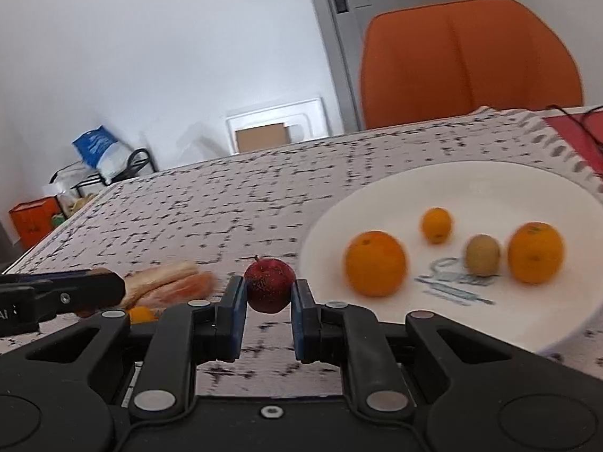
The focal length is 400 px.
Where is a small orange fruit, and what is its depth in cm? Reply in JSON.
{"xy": [373, 261], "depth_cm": 22.8}
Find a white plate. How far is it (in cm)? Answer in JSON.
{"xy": [492, 199], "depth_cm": 27.0}
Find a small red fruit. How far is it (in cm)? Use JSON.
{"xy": [270, 278], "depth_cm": 13.1}
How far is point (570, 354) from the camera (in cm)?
15.2
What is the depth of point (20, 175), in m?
2.343
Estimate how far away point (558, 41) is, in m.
0.603
